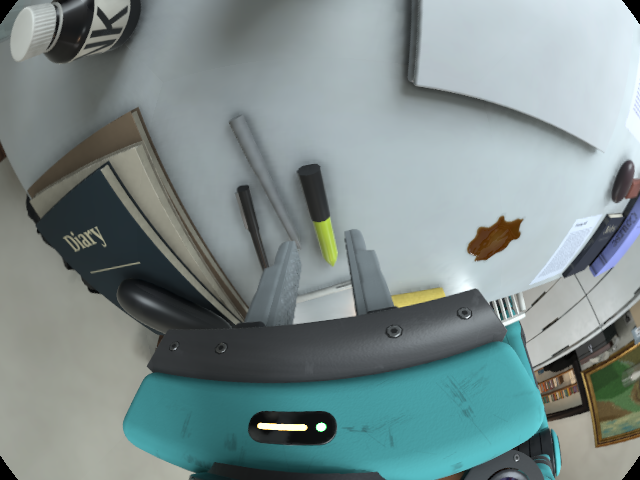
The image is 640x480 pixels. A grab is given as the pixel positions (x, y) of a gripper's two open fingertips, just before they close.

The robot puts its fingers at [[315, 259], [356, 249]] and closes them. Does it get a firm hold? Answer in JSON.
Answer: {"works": false, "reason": "off_balance"}

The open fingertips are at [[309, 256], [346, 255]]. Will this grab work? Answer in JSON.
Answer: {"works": false, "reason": "off_balance"}

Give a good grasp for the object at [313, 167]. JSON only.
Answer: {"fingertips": [[303, 225], [343, 218]]}

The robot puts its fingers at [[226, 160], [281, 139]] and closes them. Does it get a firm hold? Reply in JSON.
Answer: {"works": true}

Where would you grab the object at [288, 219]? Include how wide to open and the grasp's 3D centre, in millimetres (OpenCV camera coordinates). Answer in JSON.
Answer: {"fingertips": [[264, 204], [292, 197]], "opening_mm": 25, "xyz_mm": [-36, -34, 196]}

